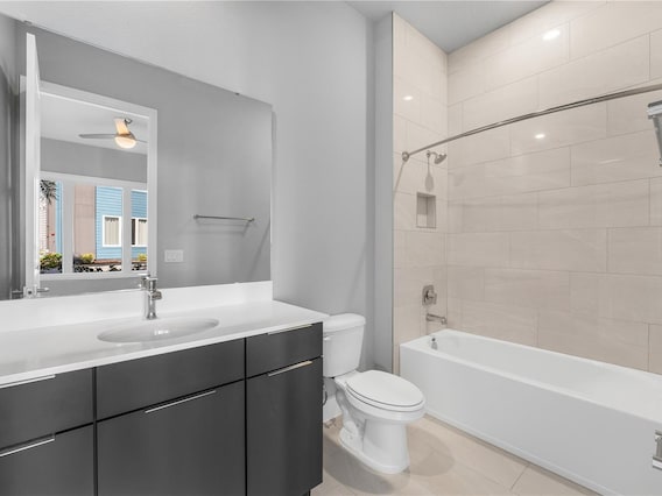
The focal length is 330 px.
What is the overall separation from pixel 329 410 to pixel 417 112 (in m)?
2.36

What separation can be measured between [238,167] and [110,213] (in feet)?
2.17

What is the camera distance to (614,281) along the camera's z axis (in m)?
2.04

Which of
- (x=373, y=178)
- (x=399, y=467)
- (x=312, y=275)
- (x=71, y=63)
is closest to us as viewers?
(x=71, y=63)

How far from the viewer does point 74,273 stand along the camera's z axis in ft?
4.55

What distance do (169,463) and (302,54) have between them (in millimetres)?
2218

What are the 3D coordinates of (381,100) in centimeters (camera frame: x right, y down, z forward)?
(39, -114, 251)

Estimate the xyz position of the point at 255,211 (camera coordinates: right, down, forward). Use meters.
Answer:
(-0.43, -0.21, 1.87)

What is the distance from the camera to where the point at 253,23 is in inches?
72.7

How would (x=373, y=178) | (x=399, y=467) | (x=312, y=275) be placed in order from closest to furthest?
(x=399, y=467)
(x=312, y=275)
(x=373, y=178)

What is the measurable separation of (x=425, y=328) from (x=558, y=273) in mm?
1053

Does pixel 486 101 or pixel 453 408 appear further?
pixel 486 101

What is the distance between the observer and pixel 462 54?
9.31 feet

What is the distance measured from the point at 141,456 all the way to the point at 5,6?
5.56ft

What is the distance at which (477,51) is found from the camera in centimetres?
273

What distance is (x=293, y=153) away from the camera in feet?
6.68

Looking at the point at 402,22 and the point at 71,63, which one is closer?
the point at 71,63

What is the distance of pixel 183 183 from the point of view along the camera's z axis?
166cm

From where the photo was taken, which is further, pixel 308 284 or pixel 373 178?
pixel 373 178

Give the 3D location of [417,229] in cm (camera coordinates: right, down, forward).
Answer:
(71, -15, 264)

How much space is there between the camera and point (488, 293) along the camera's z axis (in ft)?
8.71

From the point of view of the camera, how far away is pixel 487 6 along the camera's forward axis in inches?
93.4

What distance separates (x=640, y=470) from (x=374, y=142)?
239 centimetres
